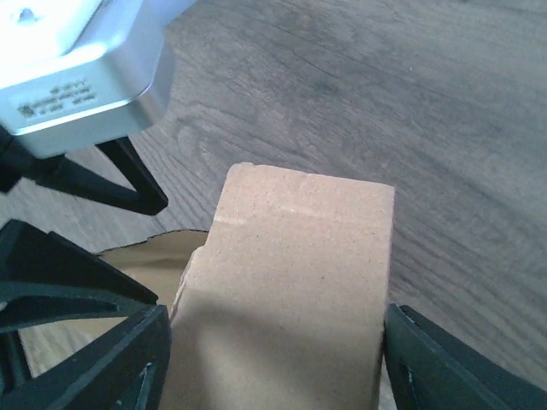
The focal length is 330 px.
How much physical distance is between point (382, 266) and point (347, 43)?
0.375 metres

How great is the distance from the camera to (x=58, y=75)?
84mm

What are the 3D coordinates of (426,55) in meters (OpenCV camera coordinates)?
(0.168, -0.164, 0.361)

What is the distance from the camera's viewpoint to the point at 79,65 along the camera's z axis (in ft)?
0.268

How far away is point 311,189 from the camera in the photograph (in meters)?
0.121

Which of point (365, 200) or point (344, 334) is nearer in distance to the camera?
point (344, 334)

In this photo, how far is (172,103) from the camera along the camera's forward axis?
450 millimetres

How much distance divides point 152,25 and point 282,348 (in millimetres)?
103

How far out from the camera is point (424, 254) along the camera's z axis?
265 millimetres

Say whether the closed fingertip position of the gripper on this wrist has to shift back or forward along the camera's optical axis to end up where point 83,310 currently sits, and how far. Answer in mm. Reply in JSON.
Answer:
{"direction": "forward", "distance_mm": 46}

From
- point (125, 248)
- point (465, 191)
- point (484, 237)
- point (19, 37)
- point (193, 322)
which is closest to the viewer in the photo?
point (19, 37)

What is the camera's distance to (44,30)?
0.257 feet

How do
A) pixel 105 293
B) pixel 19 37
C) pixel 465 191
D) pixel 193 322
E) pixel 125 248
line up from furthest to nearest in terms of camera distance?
pixel 125 248 → pixel 465 191 → pixel 105 293 → pixel 193 322 → pixel 19 37

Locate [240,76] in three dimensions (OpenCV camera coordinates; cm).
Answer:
(-4.1, -16.8, 43.4)

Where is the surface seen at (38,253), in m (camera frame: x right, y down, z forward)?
(-0.074, 0.015, 0.105)

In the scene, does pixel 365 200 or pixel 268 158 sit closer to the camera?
pixel 365 200

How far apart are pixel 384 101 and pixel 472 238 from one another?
167mm

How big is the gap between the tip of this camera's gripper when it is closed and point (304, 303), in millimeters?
11

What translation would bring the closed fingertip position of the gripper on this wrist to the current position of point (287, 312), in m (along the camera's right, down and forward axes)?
(0.003, -0.002, 0.005)

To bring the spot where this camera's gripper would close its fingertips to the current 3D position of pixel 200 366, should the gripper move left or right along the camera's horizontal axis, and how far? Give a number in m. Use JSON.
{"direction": "left", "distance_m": 0.022}

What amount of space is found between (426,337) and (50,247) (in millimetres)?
114

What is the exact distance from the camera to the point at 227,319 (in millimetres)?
101

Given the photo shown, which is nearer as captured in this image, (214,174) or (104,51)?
(104,51)

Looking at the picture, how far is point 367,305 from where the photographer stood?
9.8cm

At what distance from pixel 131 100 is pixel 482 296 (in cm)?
26.0

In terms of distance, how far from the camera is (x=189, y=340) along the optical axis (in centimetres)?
9.8

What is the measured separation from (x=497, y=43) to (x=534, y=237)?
216 mm
